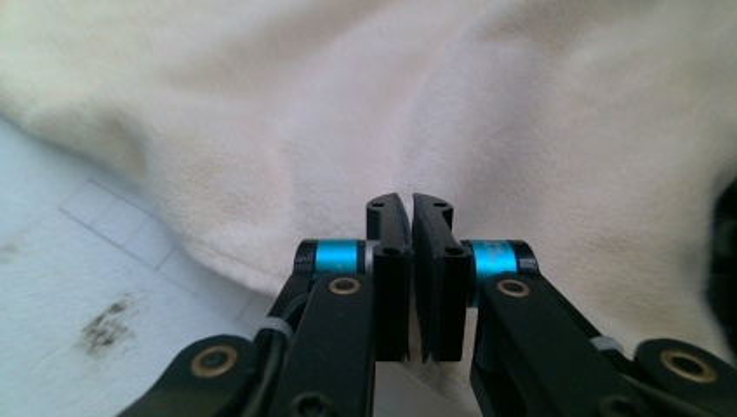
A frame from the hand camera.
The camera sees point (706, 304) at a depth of 13.9 cm.
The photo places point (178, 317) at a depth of 15.8 cm.
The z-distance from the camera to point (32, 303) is 16.4 cm.
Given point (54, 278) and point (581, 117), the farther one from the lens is point (581, 117).
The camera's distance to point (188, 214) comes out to 17.8 cm.
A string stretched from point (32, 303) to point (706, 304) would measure 27.4 cm.
